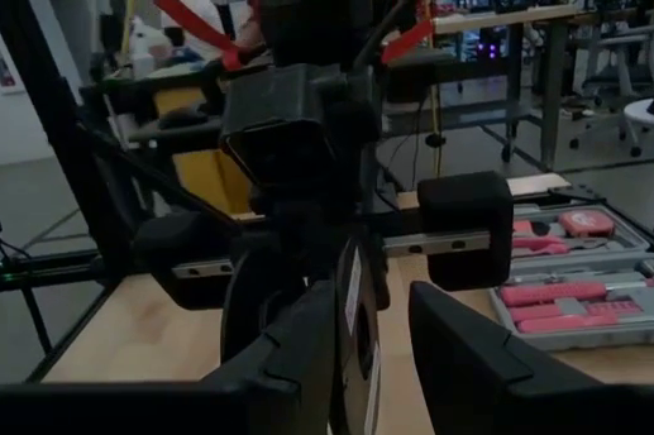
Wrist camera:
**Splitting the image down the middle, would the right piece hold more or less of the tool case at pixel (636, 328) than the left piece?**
more

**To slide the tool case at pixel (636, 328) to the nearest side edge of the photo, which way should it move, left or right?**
right

